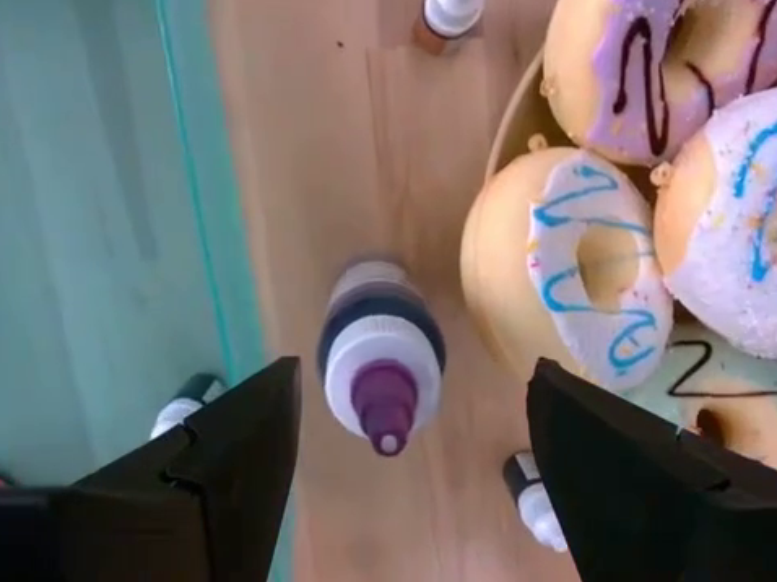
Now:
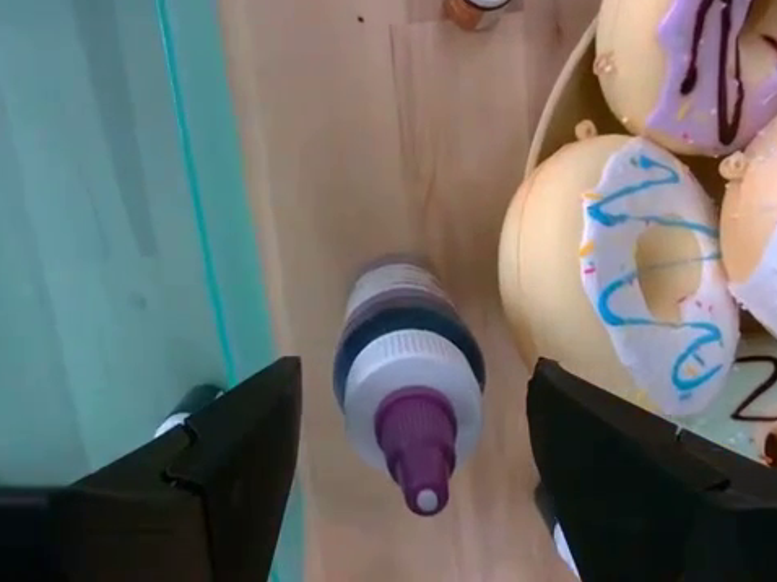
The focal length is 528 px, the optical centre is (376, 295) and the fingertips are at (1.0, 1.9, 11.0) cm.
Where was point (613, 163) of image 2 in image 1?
[557, 172]
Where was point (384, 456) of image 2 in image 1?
[358, 416]
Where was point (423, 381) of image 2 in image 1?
[391, 353]
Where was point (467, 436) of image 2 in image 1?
[426, 400]
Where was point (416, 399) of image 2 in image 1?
[384, 370]
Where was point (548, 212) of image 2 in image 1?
[502, 215]
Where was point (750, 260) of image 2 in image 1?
[676, 256]
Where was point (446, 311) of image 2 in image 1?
[415, 301]
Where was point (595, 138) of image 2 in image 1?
[545, 151]
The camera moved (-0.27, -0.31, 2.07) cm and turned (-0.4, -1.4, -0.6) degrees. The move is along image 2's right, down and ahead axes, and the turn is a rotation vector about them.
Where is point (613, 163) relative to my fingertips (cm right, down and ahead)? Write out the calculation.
Same point in image 1: (557, 172)
Lens distortion: small
Corrected for the turn = (557, 172) rotated by (0.4, 1.4, 0.6) degrees = (573, 169)
Shift in x = 573 - 613 = -40 px
Pixels from centre = 573 - 376 = 197 px
Depth = (focal length * move right - pixels from centre * move ahead) / shift = (528 * (-0.27) - 197 * 2.07) / (-40) = (-142.56 - 407.79) / (-40) = -550.35 / (-40) = 13.8 cm
Right of the camera = (x - centre x) * depth / focal length = (613 - 376) * 13.8 / 528 = 6.2 cm
Down from the camera = (y - centre y) * depth / focal length = (163 - 295) * 13.8 / 528 = -3.5 cm
From the fingertips = (right, down, depth) - fingertips = (6.2, -3.5, 13.8) - (1.0, 1.9, 11.0) = (5.2, -5.4, 2.8) cm
Between the fingers? no
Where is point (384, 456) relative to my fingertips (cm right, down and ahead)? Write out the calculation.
Same point in image 1: (358, 416)
Lens distortion: small
Corrected for the turn = (358, 416) rotated by (0.4, 1.4, 0.6) degrees = (370, 412)
Shift in y = 412 - 456 = -44 px
Pixels from centre = 412 - 295 = 117 px
Depth = (focal length * move down - pixels from centre * move ahead) / shift = (528 * (-0.31) - 117 * 2.07) / (-44) = (-163.68 - 242.19) / (-44) = -405.87 / (-44) = 9.2 cm
Right of the camera = (x - centre x) * depth / focal length = (384 - 376) * 9.2 / 528 = 0.1 cm
Down from the camera = (y - centre y) * depth / focal length = (456 - 295) * 9.2 / 528 = 2.8 cm
From the fingertips = (right, down, depth) - fingertips = (0.1, 2.8, 9.2) - (1.0, 1.9, 11.0) = (-0.9, 0.9, -1.8) cm
Between the fingers? yes
